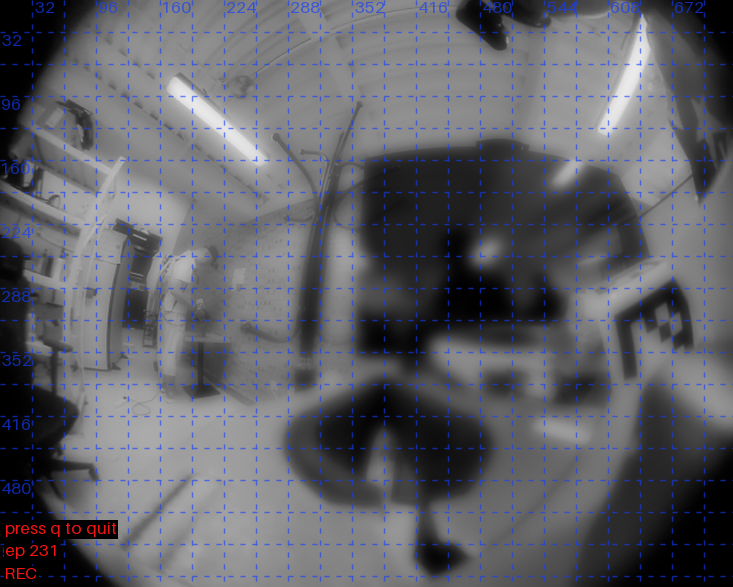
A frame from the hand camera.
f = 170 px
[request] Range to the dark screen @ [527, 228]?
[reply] 35.0 cm
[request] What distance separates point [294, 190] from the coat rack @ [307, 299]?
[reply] 219.8 cm
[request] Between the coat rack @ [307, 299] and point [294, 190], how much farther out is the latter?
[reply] 155.8 cm
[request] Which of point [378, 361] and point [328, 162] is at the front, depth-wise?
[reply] point [328, 162]
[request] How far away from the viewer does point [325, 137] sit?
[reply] 137.2 cm
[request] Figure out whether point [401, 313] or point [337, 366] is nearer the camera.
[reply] point [401, 313]
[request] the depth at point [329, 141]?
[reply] 143.0 cm
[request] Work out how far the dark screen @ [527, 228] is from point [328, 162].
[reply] 61.1 cm
